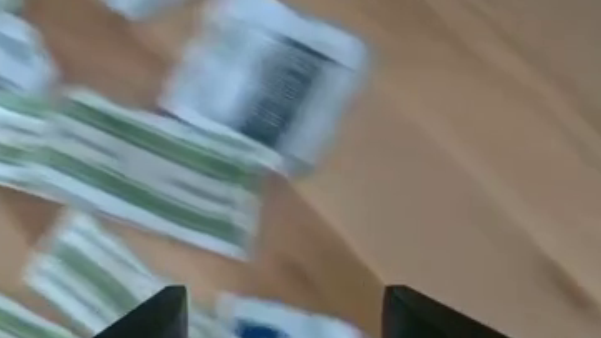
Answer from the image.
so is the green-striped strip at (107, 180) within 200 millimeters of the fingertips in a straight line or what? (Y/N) Y
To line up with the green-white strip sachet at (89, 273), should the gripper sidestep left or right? Left
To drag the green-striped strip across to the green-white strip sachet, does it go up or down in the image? Down
